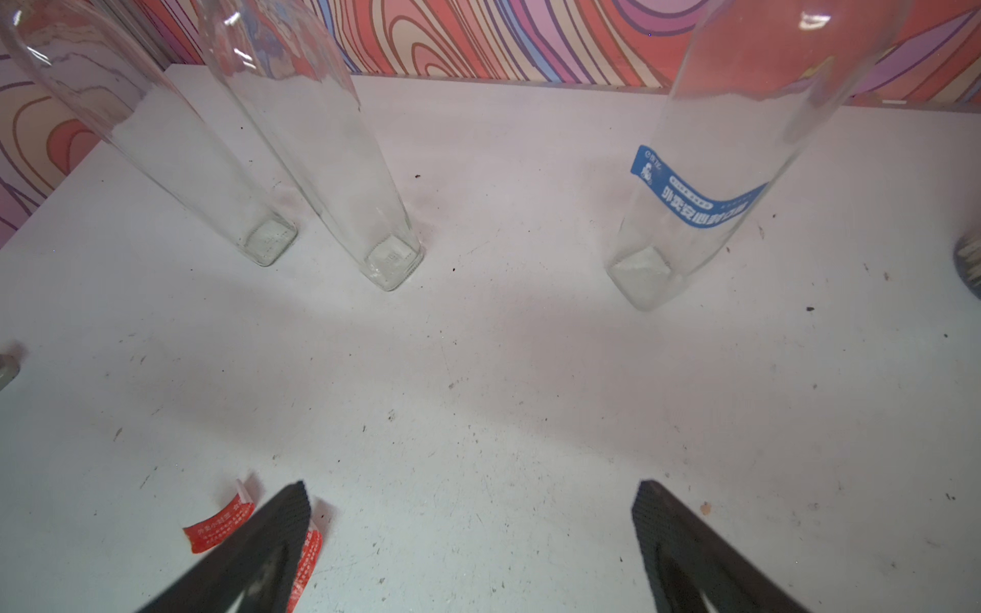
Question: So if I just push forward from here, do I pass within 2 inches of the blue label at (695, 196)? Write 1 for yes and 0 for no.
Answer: 0

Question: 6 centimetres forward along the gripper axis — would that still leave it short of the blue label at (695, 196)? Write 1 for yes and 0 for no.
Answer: 1

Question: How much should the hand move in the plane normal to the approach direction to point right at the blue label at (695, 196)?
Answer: right 4.6 inches / up 2.2 inches

